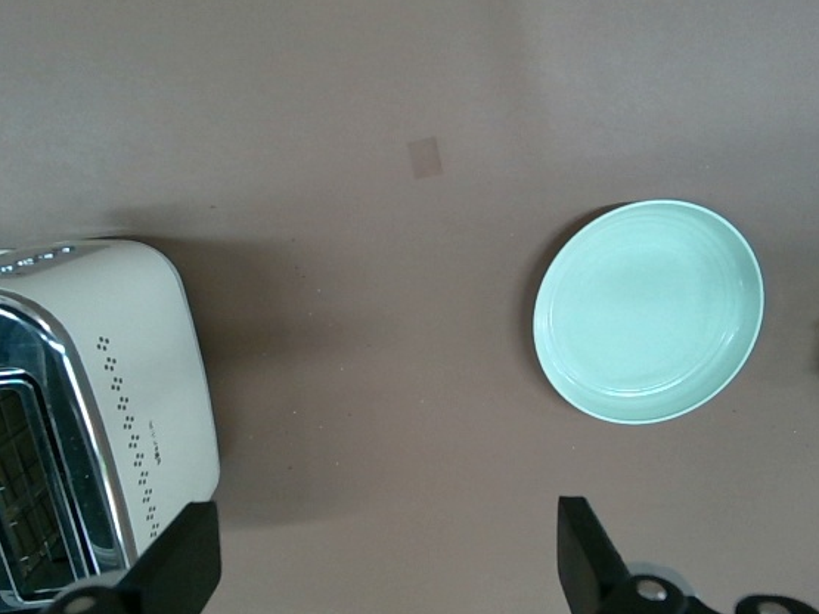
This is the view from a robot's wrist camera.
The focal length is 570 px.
The toaster would vanish from the frame earliest under a pan in which direction, left or right?

right

Which direction, left or right, would a camera pan that heads away from the toaster?

right

